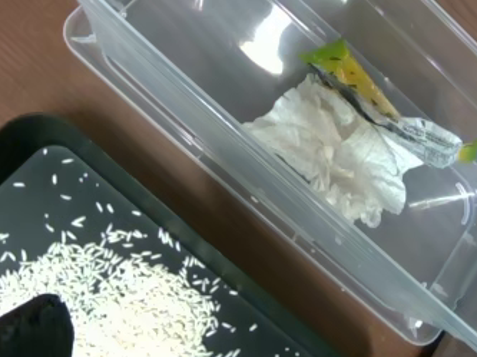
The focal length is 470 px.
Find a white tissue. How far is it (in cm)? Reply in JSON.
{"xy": [331, 145], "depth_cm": 29.6}
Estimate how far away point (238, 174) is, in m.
0.305
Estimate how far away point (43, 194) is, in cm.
28.1
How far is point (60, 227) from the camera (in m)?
0.280
